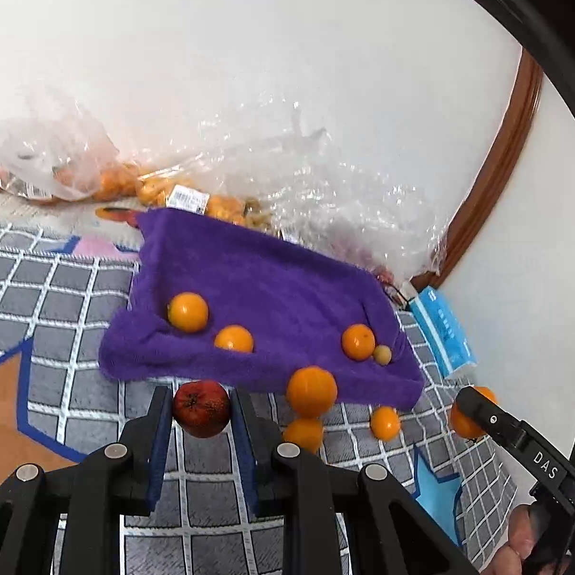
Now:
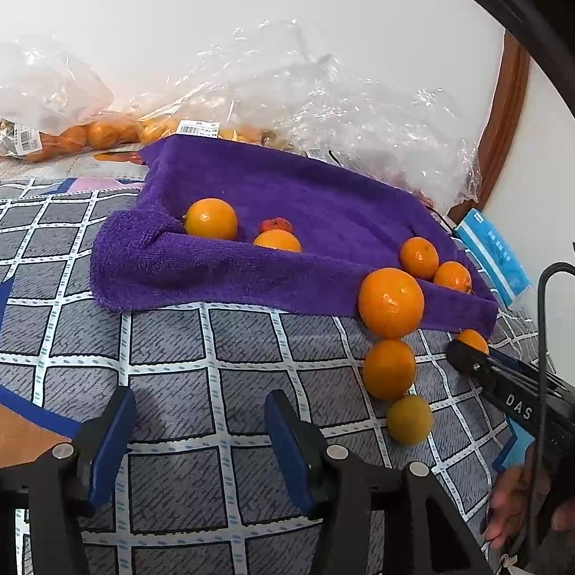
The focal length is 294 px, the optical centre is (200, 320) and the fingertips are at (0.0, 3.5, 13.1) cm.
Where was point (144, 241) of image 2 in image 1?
[141, 339]
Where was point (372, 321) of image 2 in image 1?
[294, 404]
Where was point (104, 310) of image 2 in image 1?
[106, 379]
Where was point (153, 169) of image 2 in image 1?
[147, 247]
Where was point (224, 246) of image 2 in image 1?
[195, 346]
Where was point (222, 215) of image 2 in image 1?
[196, 309]
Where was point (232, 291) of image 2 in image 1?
[197, 373]
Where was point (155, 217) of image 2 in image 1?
[148, 318]
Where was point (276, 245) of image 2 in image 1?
[233, 342]
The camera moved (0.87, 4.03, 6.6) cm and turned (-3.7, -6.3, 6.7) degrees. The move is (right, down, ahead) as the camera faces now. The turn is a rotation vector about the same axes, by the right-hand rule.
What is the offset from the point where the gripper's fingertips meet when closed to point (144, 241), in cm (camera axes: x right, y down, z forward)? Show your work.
Match in image 1: (141, 339)
Lens distortion: small
With the camera's turn undone = (141, 339) rotated by (3.7, 6.3, -6.7) degrees = (176, 325)
Parallax in y = 325 − 241 = 84 px
Pixels from centre = 325 − 320 = 5 px
Depth = (focal length × move down − pixels from centre × move ahead) / parallax = (294 × 4.03 − 5 × 6.6) / 84 = (1184.82 − 33) / 84 = 1151.82 / 84 = 13.7 cm
Right of the camera = (x − centre x) × depth / focal length = (144 − 200) × 13.7 / 294 = -2.6 cm
Down from the camera = (y − centre y) × depth / focal length = (241 − 320) × 13.7 / 294 = -3.7 cm
Offset = (right, down, depth) − fingertips = (-2.6, -3.7, 13.7) − (0.0, 3.5, 13.1) = (-2.6, -7.2, 0.6) cm
Between the fingers? no
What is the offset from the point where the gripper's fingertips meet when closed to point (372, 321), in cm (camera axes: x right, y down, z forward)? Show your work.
Match in image 1: (294, 404)
Lens distortion: too large to triangulate
Depth by eye ≈ 13.8 cm
Right of the camera ≈ 9.2 cm
Down from the camera ≈ 0.0 cm
Offset = (right, down, depth) − fingertips = (9.2, 0.0, 13.8) − (0.0, 3.5, 13.1) = (9.2, -3.5, 0.7) cm
Between the fingers? no
